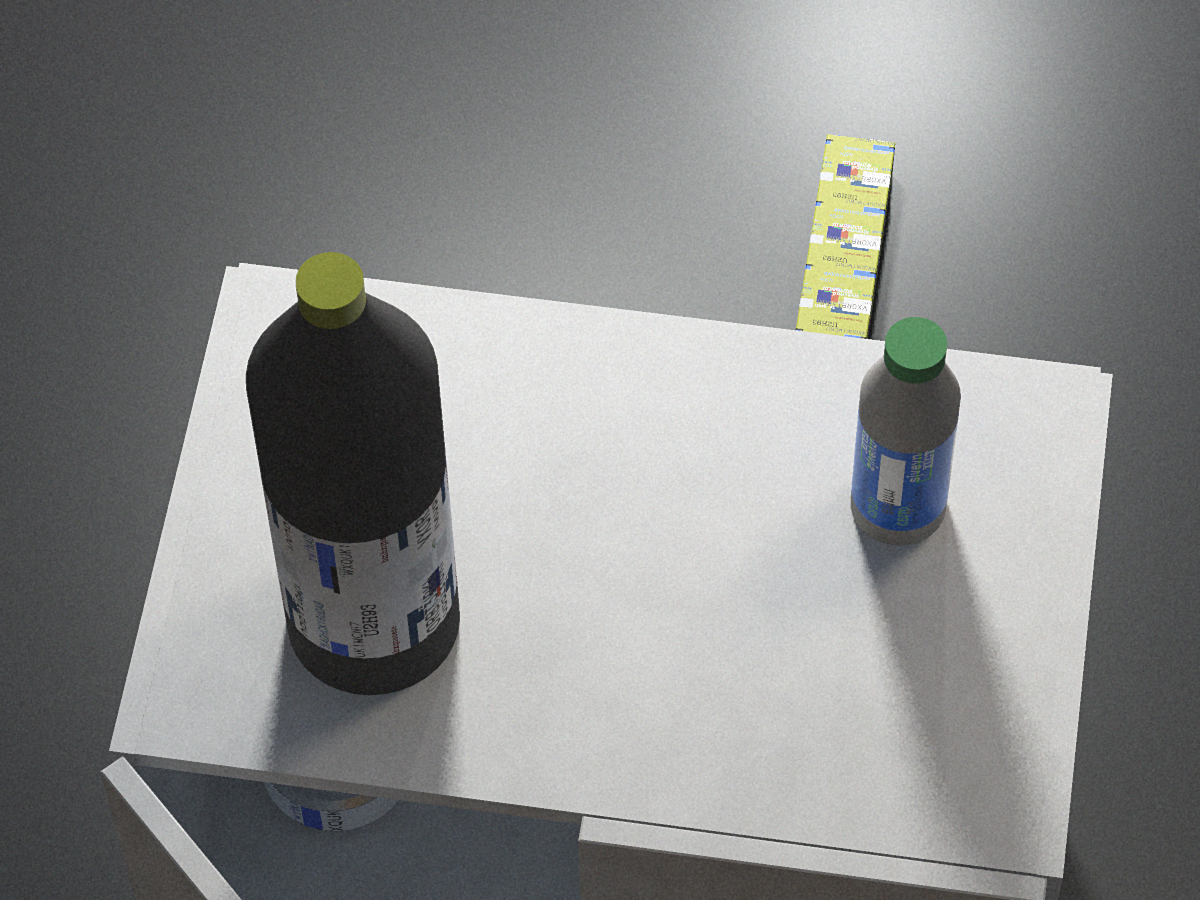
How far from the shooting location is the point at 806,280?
8.405 ft

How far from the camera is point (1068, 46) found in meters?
2.71

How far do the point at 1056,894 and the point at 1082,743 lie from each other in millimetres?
554

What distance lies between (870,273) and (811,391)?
1.867 ft

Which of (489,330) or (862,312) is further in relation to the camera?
(862,312)

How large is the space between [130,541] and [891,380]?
0.80 meters

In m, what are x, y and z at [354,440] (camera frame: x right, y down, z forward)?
(-0.110, -0.004, 1.713)

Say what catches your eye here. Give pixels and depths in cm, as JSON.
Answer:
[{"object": "bottle", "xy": [905, 436], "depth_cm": 186.6}]

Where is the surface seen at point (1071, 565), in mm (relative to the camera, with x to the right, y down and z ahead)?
(241, 59, 1950)

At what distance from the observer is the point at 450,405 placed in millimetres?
2004

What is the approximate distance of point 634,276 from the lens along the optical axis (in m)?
2.61

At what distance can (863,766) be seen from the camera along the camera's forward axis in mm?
1894

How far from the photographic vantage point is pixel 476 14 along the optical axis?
2.73 m

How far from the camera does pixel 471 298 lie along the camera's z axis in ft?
6.69

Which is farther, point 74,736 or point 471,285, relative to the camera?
point 471,285

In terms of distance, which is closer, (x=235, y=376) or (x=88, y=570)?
(x=235, y=376)

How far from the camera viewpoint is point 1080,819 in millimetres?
2398

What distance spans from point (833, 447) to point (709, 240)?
655 millimetres
